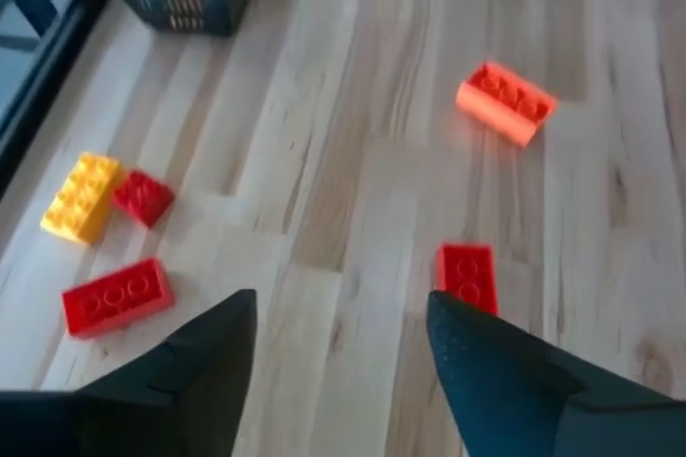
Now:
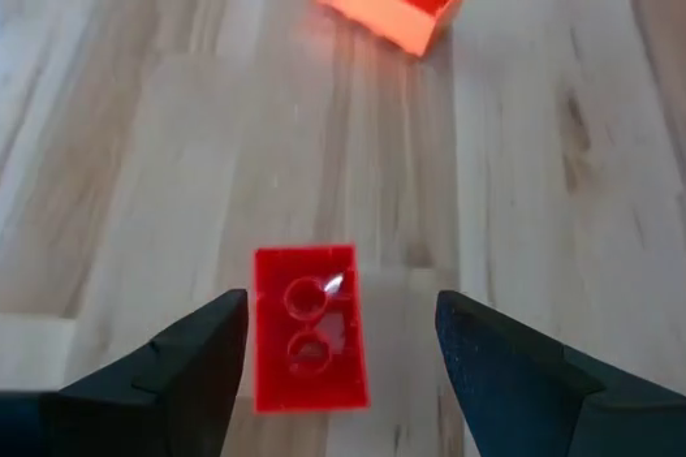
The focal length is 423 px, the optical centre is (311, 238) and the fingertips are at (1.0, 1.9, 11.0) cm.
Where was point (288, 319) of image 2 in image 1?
[459, 278]
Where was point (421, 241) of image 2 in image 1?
[521, 249]
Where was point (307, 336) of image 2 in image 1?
[468, 287]
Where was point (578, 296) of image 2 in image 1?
[613, 287]
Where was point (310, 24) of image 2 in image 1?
[458, 122]
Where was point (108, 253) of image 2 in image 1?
[355, 241]
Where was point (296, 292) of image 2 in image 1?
[462, 265]
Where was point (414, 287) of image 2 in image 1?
[517, 272]
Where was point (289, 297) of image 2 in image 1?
[459, 268]
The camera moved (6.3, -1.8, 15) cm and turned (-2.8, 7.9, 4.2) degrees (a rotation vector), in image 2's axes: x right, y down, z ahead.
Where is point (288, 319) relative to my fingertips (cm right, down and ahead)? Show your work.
Match in image 1: (459, 278)
Lens distortion: small
With the camera's turn undone = (459, 278) rotated by (2.8, -7.9, -4.2) degrees = (398, 248)
Parallax in x = 398 − 288 = 110 px
Pixels from centre = 398 − 311 = 87 px
Depth = (focal length × move right − pixels from centre × move ahead) ÷ parallax = (423 × 6.3 − 87 × 15) ÷ 110 = (2664.9 − 1305) ÷ 110 = 1359.9 ÷ 110 = 12.4 cm
Right of the camera = (x − centre x) × depth ÷ focal length = (288 − 311) × 12.4 ÷ 423 = -0.7 cm
Down from the camera = (y − centre y) × depth ÷ focal length = (319 − 238) × 12.4 ÷ 423 = 2.4 cm
From the fingertips = (right, down, depth) − fingertips = (-0.7, 2.4, 12.4) − (1.0, 1.9, 11.0) = (-1.7, 0.5, 1.4) cm
Between the fingers? maybe
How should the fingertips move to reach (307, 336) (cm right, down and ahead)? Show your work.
Match in image 1: (468, 287)
Lens distortion: small
With the camera's turn undone = (468, 287) rotated by (2.8, -7.9, -4.2) degrees = (406, 256)
Parallax in x = 406 − 307 = 99 px
Pixels from centre = 406 − 311 = 95 px
Depth = (focal length × move right − pixels from centre × move ahead) ÷ parallax = (423 × 6.3 − 95 × 15) ÷ 99 = (2664.9 − 1425) ÷ 99 = 1239.9 ÷ 99 = 12.5 cm
Right of the camera = (x − centre x) × depth ÷ focal length = (307 − 311) × 12.5 ÷ 423 = -0.1 cm
Down from the camera = (y − centre y) × depth ÷ focal length = (336 − 238) × 12.5 ÷ 423 = 2.9 cm
From the fingertips = (right, down, depth) − fingertips = (-0.1, 2.9, 12.5) − (1.0, 1.9, 11.0) = (-1.1, 1.0, 1.5) cm
Between the fingers? maybe
